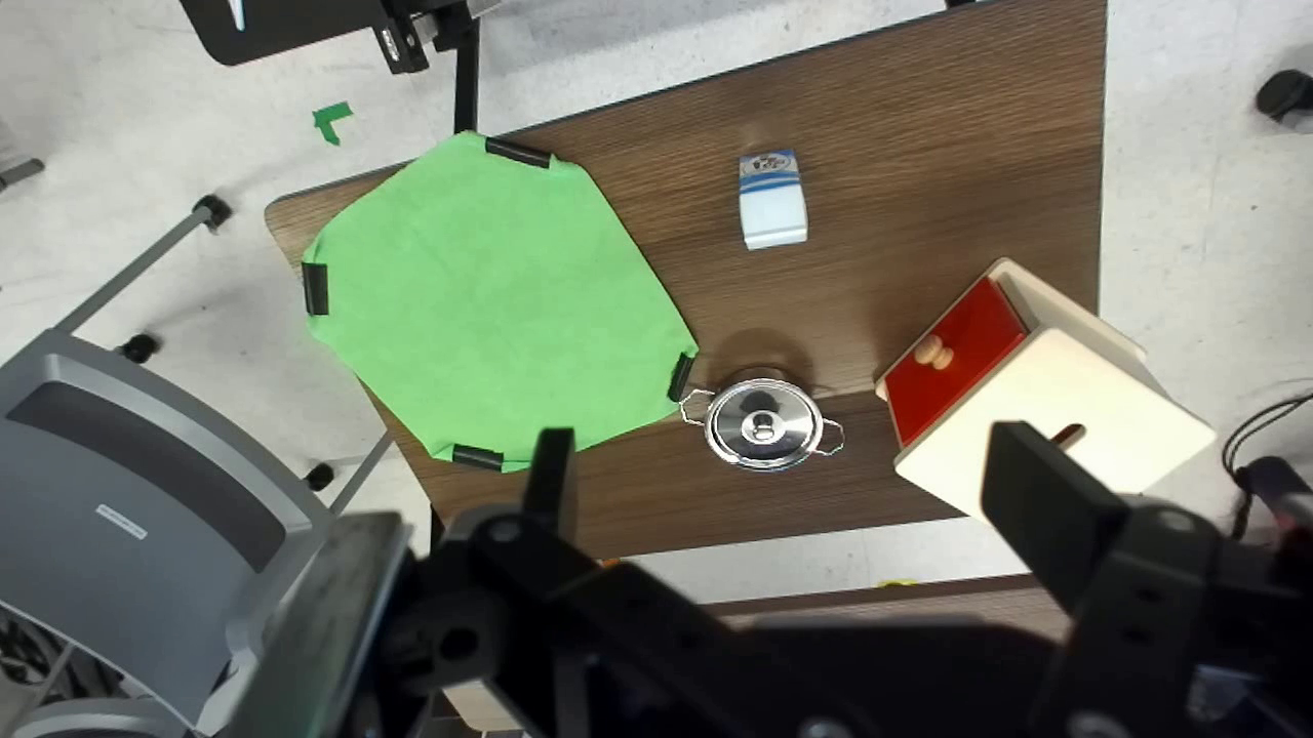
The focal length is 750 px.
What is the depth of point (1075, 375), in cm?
48.7
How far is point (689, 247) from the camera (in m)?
0.593
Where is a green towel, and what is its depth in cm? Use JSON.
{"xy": [504, 324], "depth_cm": 65.2}
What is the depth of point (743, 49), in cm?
112.6
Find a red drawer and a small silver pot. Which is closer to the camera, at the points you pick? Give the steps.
Red drawer: at (972, 336), depth ≈ 54.4 cm
Small silver pot: at (763, 423), depth ≈ 66.6 cm
Compare the depths: 54.4 < 66.6
Answer: red drawer
